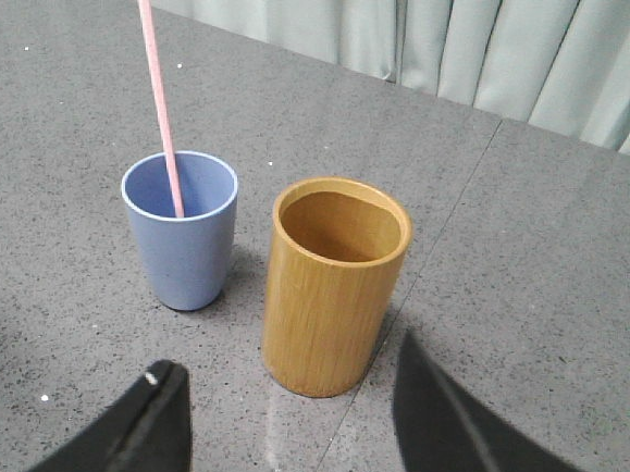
[request] Always grabbing the rightmost remaining item in view, which of the blue cup seen at [184, 250] or the bamboo cup seen at [341, 233] gets picked second? Return JSON.
[reply] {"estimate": "the blue cup"}
[request] If this photo were printed on thin paper and held up to a light, would the bamboo cup seen at [341, 233] look to the right or left of the blue cup seen at [184, 250] when seen from the front? Return JSON.
[reply] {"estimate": "right"}
